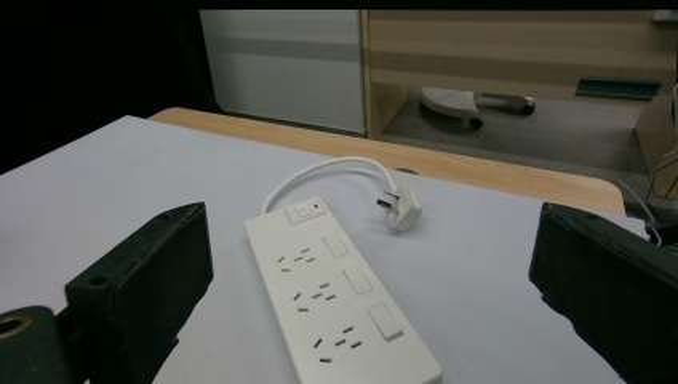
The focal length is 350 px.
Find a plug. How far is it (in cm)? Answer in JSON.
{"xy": [403, 208], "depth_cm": 34.2}
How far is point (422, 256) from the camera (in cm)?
32.7
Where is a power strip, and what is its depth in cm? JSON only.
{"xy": [354, 341], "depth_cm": 23.9}
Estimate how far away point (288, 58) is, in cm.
159.9
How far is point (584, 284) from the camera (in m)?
0.077
